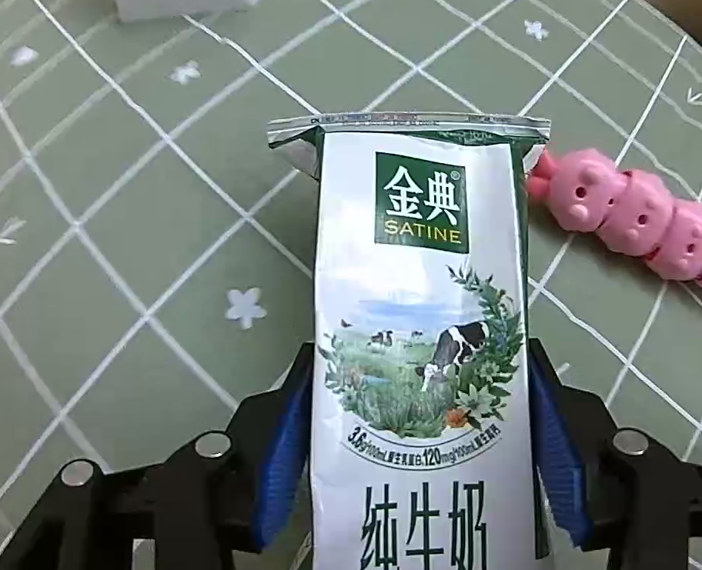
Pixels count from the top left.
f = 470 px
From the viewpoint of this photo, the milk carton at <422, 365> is 102 mm away.
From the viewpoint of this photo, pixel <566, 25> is 211 mm away.
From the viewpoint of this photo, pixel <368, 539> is 90 mm away.
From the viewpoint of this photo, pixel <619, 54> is 208 mm away.
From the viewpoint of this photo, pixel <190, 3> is 188 mm away.
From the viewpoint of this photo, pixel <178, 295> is 154 mm away.
